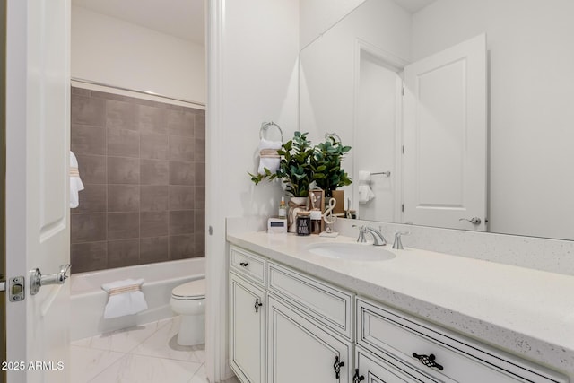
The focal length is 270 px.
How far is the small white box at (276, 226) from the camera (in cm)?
162.8
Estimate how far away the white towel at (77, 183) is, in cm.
174.2
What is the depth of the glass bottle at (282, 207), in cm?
170.0
